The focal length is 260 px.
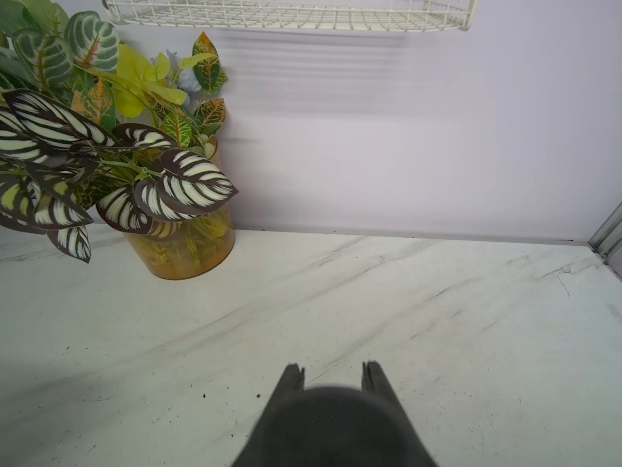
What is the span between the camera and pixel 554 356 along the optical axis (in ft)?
1.057

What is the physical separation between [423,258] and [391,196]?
0.117 meters

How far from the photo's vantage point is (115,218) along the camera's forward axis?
0.866 feet

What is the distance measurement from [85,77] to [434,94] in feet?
1.447

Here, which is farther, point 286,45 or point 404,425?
point 286,45

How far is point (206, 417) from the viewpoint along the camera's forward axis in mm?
296

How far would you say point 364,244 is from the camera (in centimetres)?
47.3

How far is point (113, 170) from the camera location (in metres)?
0.265

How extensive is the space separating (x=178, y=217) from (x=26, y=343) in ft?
0.952

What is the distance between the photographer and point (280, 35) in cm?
34.1

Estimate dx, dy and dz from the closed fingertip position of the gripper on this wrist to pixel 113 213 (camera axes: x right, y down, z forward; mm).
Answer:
(-195, -66, 169)

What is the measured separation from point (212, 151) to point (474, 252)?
461mm

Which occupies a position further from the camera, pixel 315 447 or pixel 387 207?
pixel 387 207

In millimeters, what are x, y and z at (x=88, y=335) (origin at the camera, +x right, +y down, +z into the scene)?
(-289, 124, 368)

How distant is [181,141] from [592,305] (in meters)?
0.613

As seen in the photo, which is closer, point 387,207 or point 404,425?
point 404,425

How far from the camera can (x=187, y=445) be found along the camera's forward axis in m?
0.280

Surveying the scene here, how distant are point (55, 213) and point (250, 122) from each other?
10.64 inches

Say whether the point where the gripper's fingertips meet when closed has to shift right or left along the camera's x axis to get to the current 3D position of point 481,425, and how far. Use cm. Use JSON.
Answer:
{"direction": "right", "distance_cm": 17.8}

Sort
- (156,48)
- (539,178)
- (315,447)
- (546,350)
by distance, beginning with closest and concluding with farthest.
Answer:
(315,447) < (546,350) < (156,48) < (539,178)

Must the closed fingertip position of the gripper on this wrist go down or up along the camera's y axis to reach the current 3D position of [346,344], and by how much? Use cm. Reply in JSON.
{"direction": "down", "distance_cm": 8.8}

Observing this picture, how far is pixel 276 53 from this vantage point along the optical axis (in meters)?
0.355

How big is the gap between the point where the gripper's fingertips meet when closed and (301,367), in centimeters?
25.4

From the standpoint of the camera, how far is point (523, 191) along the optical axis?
0.438m

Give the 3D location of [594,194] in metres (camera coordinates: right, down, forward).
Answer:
(0.509, -0.065, 0.429)

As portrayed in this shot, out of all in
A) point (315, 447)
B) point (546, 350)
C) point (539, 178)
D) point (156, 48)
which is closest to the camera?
point (315, 447)

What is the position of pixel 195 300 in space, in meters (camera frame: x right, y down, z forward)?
(-0.167, 0.091, 0.402)
